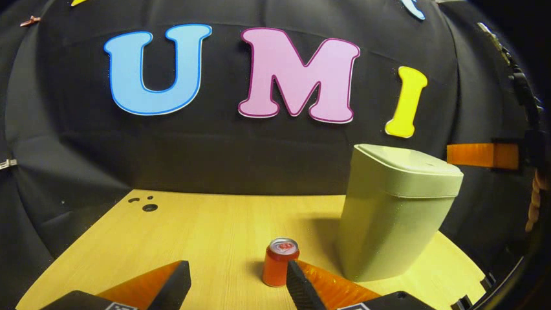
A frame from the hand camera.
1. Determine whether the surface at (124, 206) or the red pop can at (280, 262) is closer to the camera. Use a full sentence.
Of the surface at (124, 206) and the red pop can at (280, 262), nearest the camera position is the red pop can at (280, 262).
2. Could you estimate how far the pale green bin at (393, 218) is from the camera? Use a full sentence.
In camera coordinates, the pale green bin at (393, 218) has a depth of 11.0 inches.
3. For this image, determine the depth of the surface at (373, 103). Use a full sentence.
Measured from the camera, the surface at (373, 103) is 24.2 inches away.
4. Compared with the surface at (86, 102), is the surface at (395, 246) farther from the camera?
no
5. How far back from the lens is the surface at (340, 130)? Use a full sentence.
Looking through the camera, the surface at (340, 130) is about 25.5 inches away.
